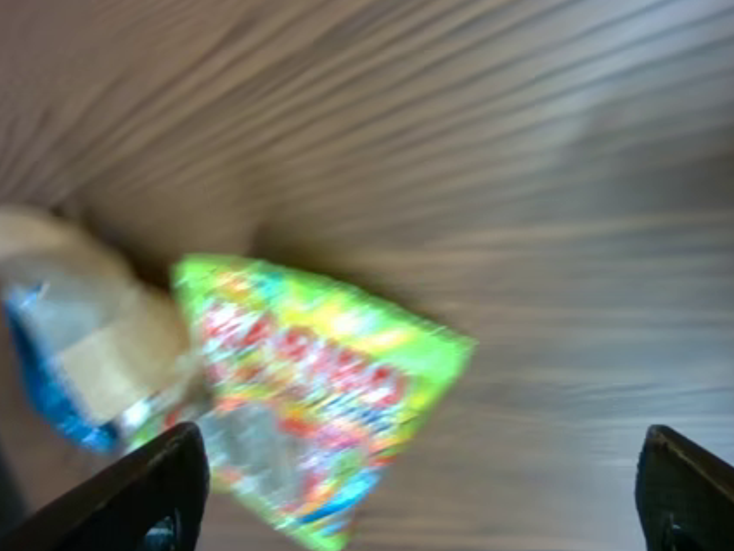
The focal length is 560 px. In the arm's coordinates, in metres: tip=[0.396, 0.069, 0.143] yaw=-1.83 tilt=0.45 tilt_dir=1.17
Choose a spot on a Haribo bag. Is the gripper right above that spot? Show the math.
Haribo bag: pixel (333, 369)
Spot straight below the gripper: (586, 216)
Offset right in the image ≈ -0.112 m
Offset up in the image ≈ -0.091 m
Image right, in the arm's axes = (cos(yaw), sin(yaw)) = (cos(-1.83), sin(-1.83)) = (-0.256, -0.967)
Image up, in the arm's axes = (-sin(yaw), cos(yaw)) = (0.967, -0.256)
Move = offset right × image right + offset up × image up = -0.112 × (-0.256, -0.967) + (-0.091) × (0.967, -0.256) = (-0.059, 0.132) m
Goal = tip + move = (0.396, 0.069) + (-0.059, 0.132) = (0.337, 0.201) m
Length of the move = √((-0.059)² + 0.132²) = 0.145 m
Lined up (within 0.02 m)? 0.145 ≥ 0.02, so no
